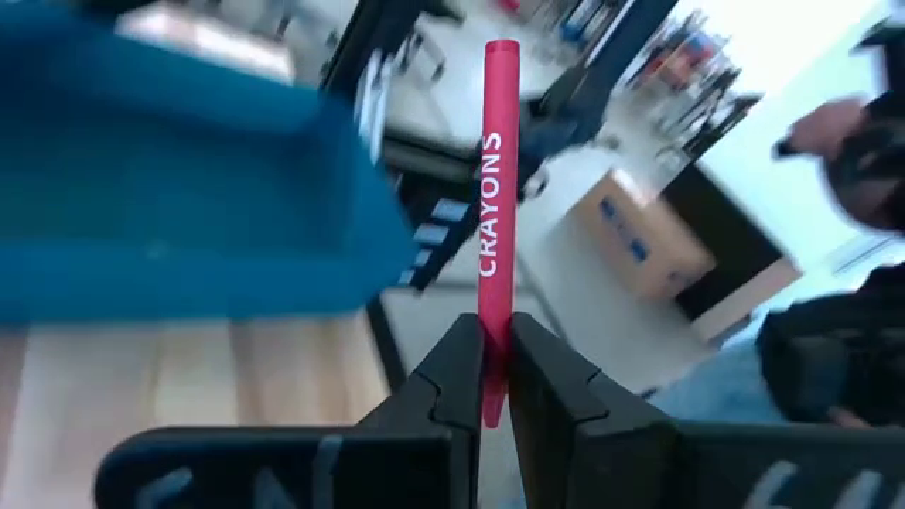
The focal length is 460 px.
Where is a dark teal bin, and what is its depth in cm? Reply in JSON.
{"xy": [200, 202], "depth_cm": 31.9}
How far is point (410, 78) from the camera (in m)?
3.012
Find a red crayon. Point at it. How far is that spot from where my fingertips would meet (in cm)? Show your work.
Where the fingertips would meet: pixel (498, 338), depth ~ 11.0 cm
Red crayon: pixel (501, 51), depth ~ 9.4 cm
Forward = object depth - fingertip depth = 9.4 - 11.0 = -1.6 cm
Right of the fingertips ~ -0.1 cm
Down from the fingertips ~ -6.2 cm
Distance = sqrt(forward**2 + right**2 + down**2) = sqrt((-1.6)**2 + (-0.1)**2 + (-6.2)**2) = 6.4 cm
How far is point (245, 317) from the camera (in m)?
0.282
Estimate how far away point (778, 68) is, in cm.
332.4
